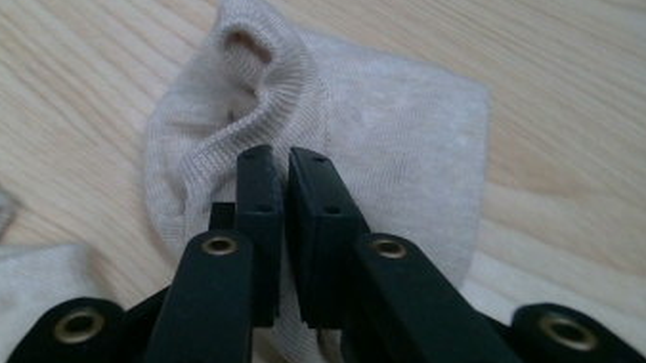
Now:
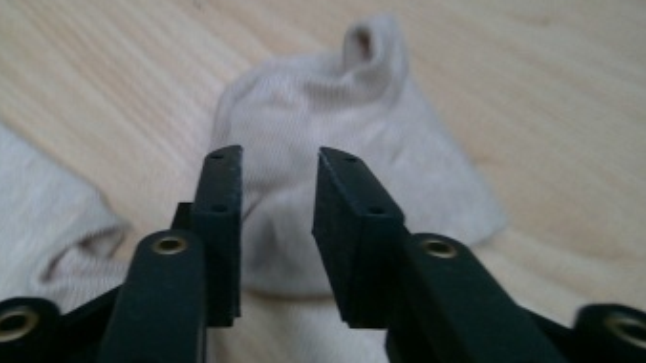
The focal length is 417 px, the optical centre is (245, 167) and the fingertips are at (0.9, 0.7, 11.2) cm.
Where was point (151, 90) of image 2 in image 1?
[49, 46]
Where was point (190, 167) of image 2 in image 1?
[94, 131]
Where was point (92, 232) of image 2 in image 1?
out of view
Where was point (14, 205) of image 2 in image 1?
out of view
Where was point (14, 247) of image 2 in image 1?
out of view
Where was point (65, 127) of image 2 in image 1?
out of view
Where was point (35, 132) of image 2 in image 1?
out of view
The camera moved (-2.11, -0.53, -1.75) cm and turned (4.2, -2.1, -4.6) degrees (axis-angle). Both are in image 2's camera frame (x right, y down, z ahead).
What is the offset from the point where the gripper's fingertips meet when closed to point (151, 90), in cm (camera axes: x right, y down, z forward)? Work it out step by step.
Match in image 1: (49, 46)
Lens distortion: small
Corrected for the turn = (49, 46) rotated by (-4.2, 2.1, 4.6) degrees = (80, 66)
Parallax in x = 80 - 151 = -71 px
Pixels from centre = 80 - 245 = -165 px
Depth = (focal length × move right - pixels from centre × move ahead) / parallax = (417 × (-2.11) - (-165) × (-1.75)) / (-71) = (-879.87 - 288.75) / (-71) = -1168.62 / (-71) = 16.5 cm
Right of the camera = (x - centre x) × depth / focal length = (151 - 245) × 16.5 / 417 = -3.7 cm
Down from the camera = (y - centre y) × depth / focal length = (90 - 167) × 16.5 / 417 = -3.0 cm
Offset = (right, down, depth) - fingertips = (-3.7, -3.0, 16.5) - (0.9, 0.7, 11.2) = (-4.6, -3.7, 5.3) cm
Between the fingers? no
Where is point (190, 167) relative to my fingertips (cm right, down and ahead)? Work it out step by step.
Match in image 1: (94, 131)
Lens distortion: small
Corrected for the turn = (94, 131) rotated by (-4.2, 2.1, 4.6) degrees = (114, 151)
Parallax in x = 114 - 190 = -76 px
Pixels from centre = 114 - 245 = -131 px
Depth = (focal length × move right - pixels from centre × move ahead) / parallax = (417 × (-2.11) - (-131) × (-1.75)) / (-76) = (-879.87 - 229.25) / (-76) = -1109.12 / (-76) = 14.6 cm
Right of the camera = (x - centre x) × depth / focal length = (190 - 245) × 14.6 / 417 = -1.9 cm
Down from the camera = (y - centre y) × depth / focal length = (167 - 167) × 14.6 / 417 = 0.0 cm
Offset = (right, down, depth) - fingertips = (-1.9, 0.0, 14.6) - (0.9, 0.7, 11.2) = (-2.8, -0.7, 3.4) cm
Between the fingers? no
